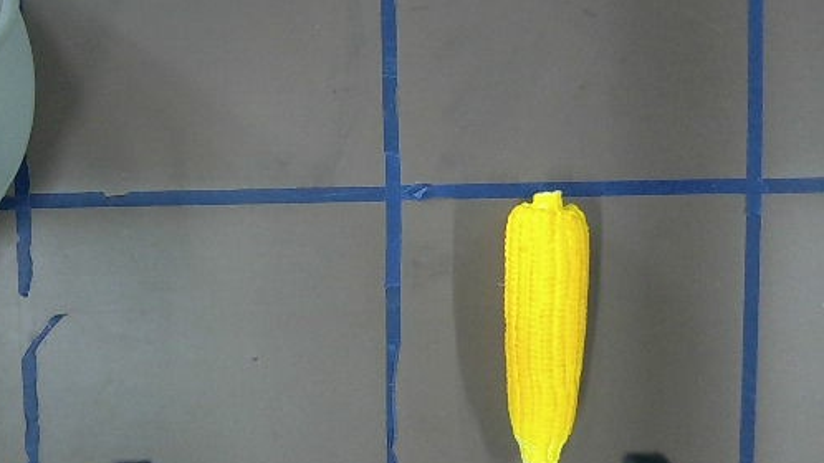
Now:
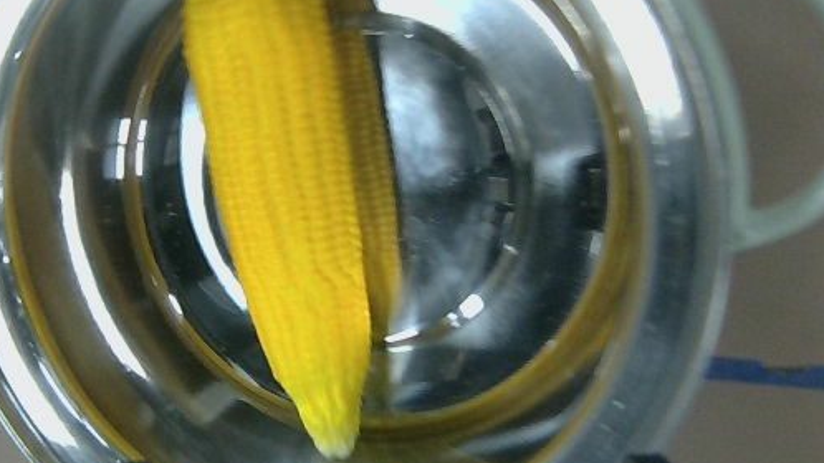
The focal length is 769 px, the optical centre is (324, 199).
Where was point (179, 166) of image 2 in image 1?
out of view
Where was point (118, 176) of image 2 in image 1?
out of view
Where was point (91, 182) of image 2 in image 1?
out of view
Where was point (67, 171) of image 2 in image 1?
out of view
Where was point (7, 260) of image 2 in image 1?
out of view
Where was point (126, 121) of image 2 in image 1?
out of view
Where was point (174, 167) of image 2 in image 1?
out of view
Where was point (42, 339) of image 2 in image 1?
out of view
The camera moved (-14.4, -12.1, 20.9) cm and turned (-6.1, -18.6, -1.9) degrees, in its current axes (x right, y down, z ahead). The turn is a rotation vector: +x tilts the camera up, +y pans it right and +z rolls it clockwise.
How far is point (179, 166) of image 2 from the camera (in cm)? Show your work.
In image 1: out of view, so can't triangulate
Depth ≈ 33.2 cm
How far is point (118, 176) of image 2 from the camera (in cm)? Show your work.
In image 1: out of view, so can't triangulate
Depth ≈ 31.2 cm
